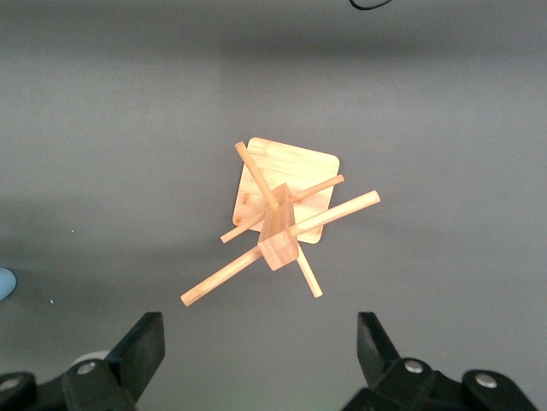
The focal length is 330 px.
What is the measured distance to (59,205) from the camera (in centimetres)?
61.4

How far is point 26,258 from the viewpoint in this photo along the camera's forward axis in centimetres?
63.1

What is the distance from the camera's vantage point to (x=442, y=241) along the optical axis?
2.002 ft

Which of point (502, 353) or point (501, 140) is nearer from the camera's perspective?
point (501, 140)

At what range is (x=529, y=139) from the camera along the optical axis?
1.896 ft

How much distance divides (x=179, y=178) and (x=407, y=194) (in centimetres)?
41.3

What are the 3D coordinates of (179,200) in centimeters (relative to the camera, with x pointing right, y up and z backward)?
(-17.6, 1.1, -60.8)

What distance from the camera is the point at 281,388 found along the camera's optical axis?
0.664m

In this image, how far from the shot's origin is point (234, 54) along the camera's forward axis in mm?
566

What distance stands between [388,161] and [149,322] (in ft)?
1.752

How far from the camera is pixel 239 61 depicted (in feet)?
1.861

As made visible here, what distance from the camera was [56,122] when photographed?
0.589m

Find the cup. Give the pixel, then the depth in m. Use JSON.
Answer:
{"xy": [4, 282], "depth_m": 0.610}

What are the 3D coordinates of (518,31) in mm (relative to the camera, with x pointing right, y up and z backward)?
(407, 294, -551)

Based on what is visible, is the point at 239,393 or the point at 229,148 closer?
the point at 229,148

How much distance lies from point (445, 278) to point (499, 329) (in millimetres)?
153

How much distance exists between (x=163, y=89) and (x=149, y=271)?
33.5 centimetres
